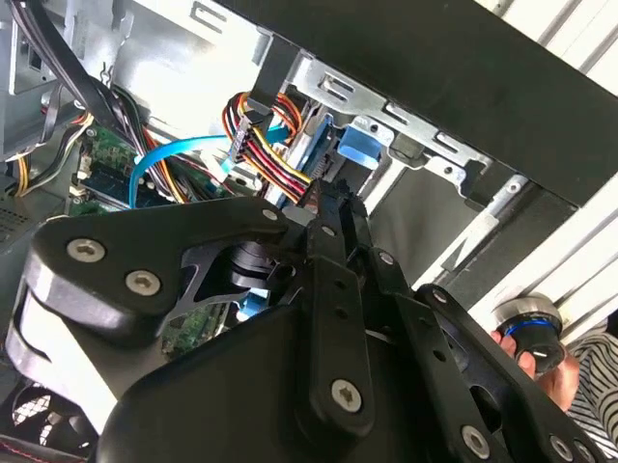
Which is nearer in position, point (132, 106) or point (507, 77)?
point (507, 77)

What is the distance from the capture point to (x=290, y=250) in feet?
0.36

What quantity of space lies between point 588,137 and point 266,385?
136mm

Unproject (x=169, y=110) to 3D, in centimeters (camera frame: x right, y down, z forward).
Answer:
(-11.3, -9.8, 31.2)

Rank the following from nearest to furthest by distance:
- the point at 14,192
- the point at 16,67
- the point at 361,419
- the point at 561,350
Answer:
the point at 361,419 < the point at 16,67 < the point at 14,192 < the point at 561,350

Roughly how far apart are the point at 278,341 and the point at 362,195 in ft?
0.35

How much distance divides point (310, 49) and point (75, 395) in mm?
110

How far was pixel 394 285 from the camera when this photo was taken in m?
0.11

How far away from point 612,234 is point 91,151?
0.47 meters

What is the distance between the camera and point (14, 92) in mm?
209

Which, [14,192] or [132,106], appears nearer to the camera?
[132,106]

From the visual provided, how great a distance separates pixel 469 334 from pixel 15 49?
24.6 centimetres

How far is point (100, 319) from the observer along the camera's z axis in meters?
0.07

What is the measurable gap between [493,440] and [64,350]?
7.8 cm

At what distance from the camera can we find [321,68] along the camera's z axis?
5.04 inches

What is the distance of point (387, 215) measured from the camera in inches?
12.31

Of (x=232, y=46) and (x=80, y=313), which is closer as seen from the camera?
(x=80, y=313)

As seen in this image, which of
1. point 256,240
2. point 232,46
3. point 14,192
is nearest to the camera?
point 256,240

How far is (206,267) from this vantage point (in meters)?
0.10

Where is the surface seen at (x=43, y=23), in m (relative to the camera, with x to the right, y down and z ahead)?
(-0.114, -0.089, 0.163)

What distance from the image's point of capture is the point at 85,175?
30.7 cm

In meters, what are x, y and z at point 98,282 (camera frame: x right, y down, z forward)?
(-0.036, 0.009, 0.066)

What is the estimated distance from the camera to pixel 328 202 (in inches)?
5.48
